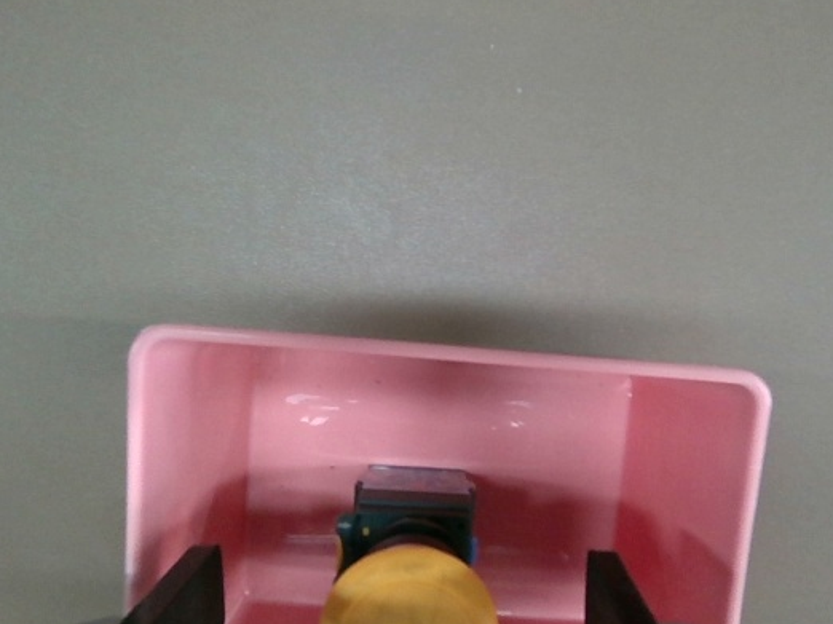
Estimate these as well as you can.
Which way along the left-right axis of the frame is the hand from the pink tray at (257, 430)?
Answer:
right
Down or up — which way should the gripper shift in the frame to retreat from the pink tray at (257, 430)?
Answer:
down
